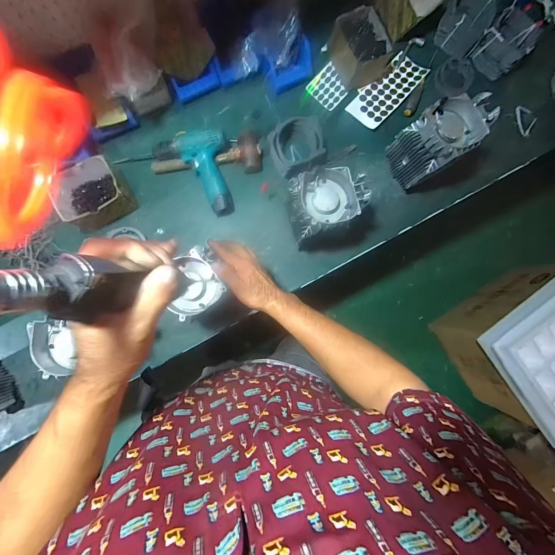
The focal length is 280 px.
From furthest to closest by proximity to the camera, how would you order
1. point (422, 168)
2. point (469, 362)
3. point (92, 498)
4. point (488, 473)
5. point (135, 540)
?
point (469, 362)
point (422, 168)
point (92, 498)
point (488, 473)
point (135, 540)

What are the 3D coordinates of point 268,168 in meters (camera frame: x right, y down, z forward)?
(-0.024, -0.295, 0.741)

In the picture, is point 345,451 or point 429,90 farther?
point 429,90

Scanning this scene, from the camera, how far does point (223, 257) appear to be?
49.0 centimetres

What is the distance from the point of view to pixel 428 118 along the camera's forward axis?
58.4cm

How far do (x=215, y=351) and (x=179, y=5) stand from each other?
0.977 m

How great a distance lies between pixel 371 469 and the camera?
0.677 ft

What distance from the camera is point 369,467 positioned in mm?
208

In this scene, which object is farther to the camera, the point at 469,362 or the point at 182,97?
the point at 469,362

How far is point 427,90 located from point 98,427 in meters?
1.058

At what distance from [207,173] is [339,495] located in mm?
678

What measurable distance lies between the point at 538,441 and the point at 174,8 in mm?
2254

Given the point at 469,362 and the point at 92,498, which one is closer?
the point at 92,498

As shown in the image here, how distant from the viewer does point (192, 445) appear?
270 mm

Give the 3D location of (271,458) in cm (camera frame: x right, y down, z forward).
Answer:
(-0.5, 14.4, 21.9)

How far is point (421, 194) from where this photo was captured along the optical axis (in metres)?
0.802

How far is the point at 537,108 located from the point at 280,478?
3.640ft

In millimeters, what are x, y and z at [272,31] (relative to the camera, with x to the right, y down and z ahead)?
(-12, -593, 663)

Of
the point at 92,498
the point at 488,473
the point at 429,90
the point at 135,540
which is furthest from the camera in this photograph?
the point at 429,90

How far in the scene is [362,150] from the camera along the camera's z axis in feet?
2.483

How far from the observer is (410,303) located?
4.907 ft

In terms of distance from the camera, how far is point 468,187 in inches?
30.74

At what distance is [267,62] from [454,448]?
85.3cm
